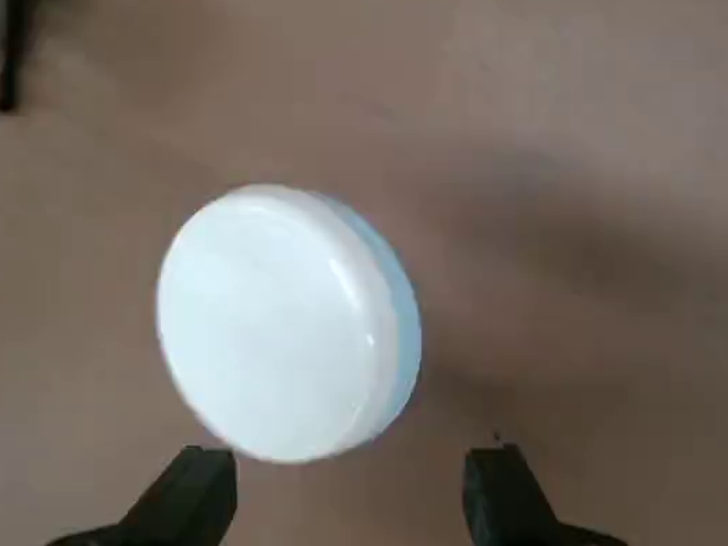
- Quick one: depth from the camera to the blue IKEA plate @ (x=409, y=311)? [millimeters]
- 312 millimetres, roughly.
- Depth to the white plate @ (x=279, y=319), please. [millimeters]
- It's about 325 millimetres away.
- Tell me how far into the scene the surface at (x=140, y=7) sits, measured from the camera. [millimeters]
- Its depth is about 354 millimetres.
